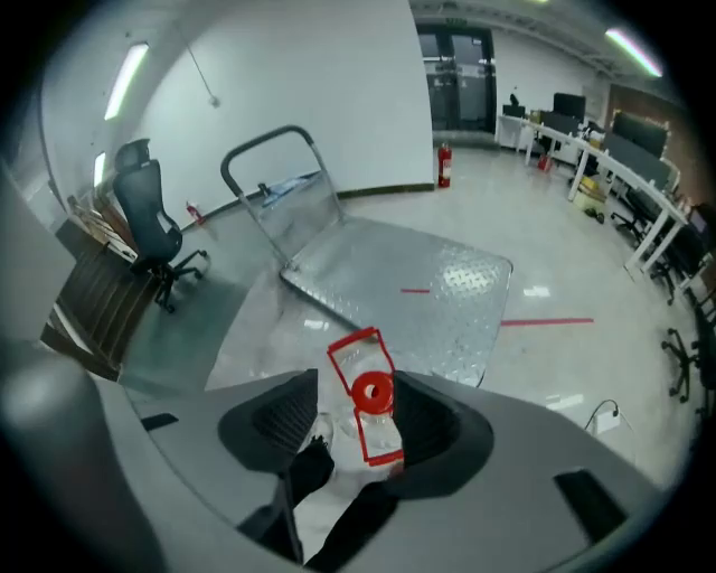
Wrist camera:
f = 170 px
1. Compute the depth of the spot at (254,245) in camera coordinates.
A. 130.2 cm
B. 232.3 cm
A.
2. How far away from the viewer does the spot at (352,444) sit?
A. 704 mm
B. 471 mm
B.
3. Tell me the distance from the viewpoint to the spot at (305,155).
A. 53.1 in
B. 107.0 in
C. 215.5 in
A.
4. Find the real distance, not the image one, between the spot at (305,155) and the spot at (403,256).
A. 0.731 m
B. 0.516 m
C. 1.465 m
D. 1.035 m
C.
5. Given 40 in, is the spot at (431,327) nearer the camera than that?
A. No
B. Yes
B.
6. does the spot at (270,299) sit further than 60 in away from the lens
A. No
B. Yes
A.
